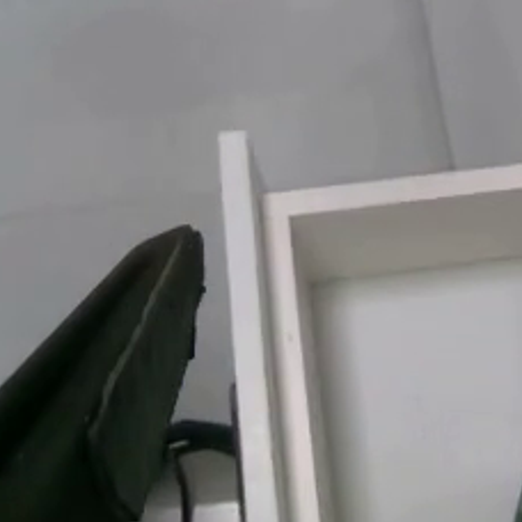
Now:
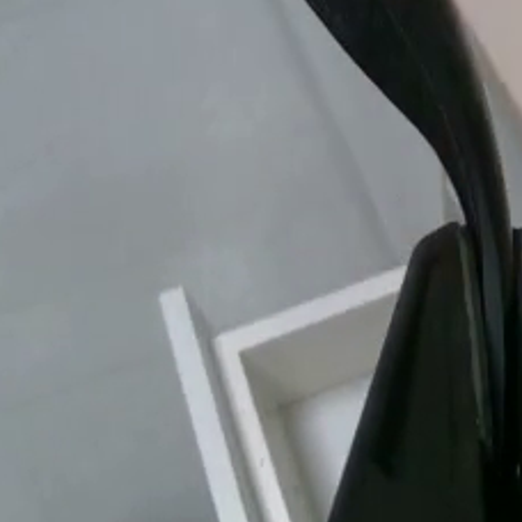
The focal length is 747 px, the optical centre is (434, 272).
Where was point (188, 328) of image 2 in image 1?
[244, 174]
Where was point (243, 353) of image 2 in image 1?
[293, 218]
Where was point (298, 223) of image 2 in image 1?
[358, 98]
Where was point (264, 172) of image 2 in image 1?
[334, 36]
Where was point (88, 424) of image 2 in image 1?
[99, 251]
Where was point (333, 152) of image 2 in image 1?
[410, 32]
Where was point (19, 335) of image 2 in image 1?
[47, 143]
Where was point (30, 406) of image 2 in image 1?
[45, 218]
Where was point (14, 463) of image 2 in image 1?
[18, 271]
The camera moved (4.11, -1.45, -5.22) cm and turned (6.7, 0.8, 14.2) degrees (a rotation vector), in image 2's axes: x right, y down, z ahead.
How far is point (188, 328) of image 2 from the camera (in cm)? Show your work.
In image 1: (244, 174)
Lens distortion: small
Without the rotation = (244, 174) rotated by (-6.7, -0.8, -14.2) degrees = (226, 312)
Disparity in x = 226 - 188 = 38 px
Pixels from centre = 226 - 434 = -208 px
Depth = (focal length * move right - pixels from centre * move ahead) / disparity = (747 * 4.11 - (-208) * (-5.22)) / 38 = (3070.17 - 1085.76) / 38 = 1984.41 / 38 = 52.2 cm
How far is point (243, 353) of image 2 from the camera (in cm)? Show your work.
In image 1: (293, 218)
Lens distortion: small
Without the rotation = (293, 218) rotated by (-6.7, -0.8, -14.2) degrees = (284, 342)
Disparity in x = 284 - 243 = 41 px
Pixels from centre = 284 - 434 = -150 px
Depth = (focal length * move right - pixels from centre * move ahead) / disparity = (747 * 4.11 - (-150) * (-5.22)) / 41 = (3070.17 - 783) / 41 = 2287.17 / 41 = 55.8 cm
